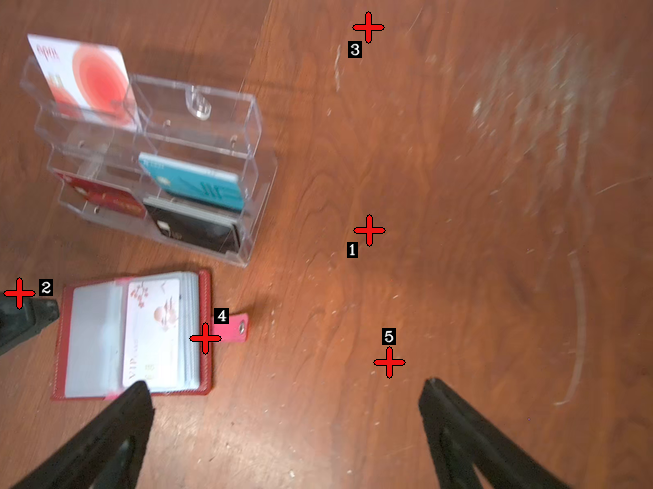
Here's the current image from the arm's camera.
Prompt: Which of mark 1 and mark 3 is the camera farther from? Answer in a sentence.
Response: In terms of distance to the camera, between mark 1 and mark 3 the larger belongs to mark 3.

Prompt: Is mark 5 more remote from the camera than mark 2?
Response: yes

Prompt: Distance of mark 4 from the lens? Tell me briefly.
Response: The camera depth at mark 4 is 0.239 m.

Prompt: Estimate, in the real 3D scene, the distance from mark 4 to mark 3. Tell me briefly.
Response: distance from mark 4 to mark 3 is roughly 0.352 m

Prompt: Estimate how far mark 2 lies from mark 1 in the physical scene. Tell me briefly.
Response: The distance from mark 1 to mark 2 is 0.249 m.

